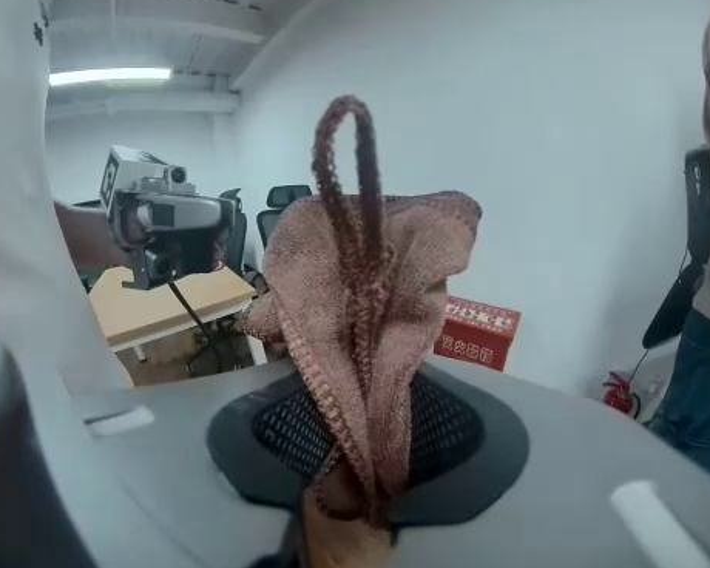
distance camera the spot at 397,309
~9.3 centimetres

Please estimate how far the spot at 397,309 lies from the spot at 371,429.
~4.9 centimetres

Estimate depth: the spot at 507,298.
~83.0 centimetres

Find the distance between the spot at 395,382 and the camera.
~8.5 centimetres

Not the pixel distance, the real one: how far is the spot at 365,368 from the spot at 395,382?
~1.3 centimetres

